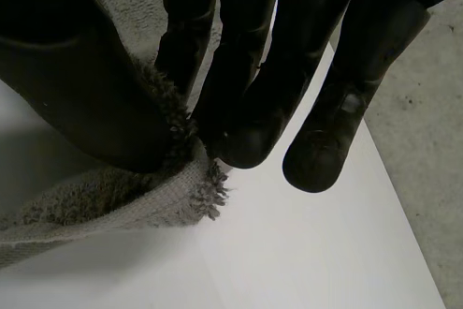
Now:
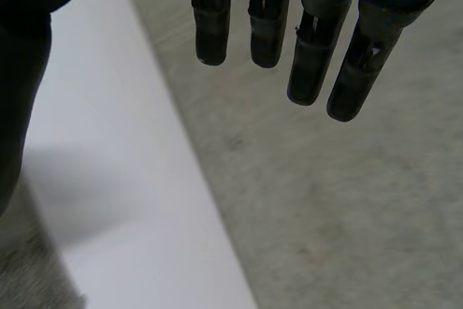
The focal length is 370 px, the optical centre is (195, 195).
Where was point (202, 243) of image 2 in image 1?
[377, 194]
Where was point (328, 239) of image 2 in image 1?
out of view
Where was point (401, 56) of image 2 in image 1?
out of view
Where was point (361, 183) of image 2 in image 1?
out of view
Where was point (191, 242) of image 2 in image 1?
[370, 192]
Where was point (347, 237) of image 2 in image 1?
out of view
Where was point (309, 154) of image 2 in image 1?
out of view
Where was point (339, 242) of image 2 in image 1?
out of view
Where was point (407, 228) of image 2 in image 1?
out of view
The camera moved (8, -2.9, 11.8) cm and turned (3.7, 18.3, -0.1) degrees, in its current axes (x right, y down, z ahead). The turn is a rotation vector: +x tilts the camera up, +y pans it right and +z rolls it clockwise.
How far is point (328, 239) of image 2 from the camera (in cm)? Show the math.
Match in image 1: out of view, so can't triangulate
Estimated depth ≈ 56.8 cm
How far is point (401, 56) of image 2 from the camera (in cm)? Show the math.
Match in image 1: out of view, so can't triangulate
Estimated depth ≈ 49.9 cm
